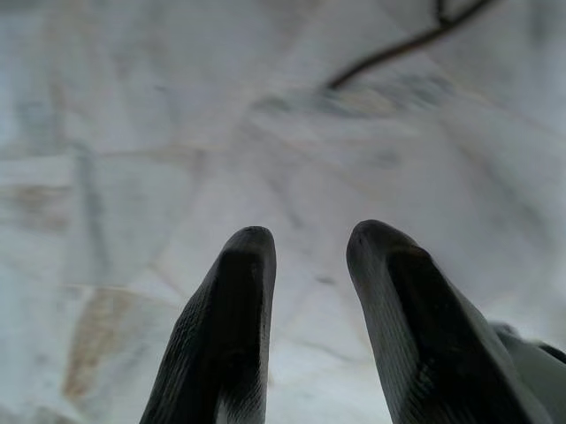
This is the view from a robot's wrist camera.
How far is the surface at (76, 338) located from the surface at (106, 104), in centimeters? Approximately 55.2 cm.
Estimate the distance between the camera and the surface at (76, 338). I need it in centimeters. Its depth is about 83.6 cm.
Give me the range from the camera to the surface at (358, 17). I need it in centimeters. Approximately 77.5 cm.
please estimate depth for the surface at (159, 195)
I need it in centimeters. I'd estimate 80.6 cm.
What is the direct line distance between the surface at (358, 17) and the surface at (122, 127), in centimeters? Roughly 58.4 cm.
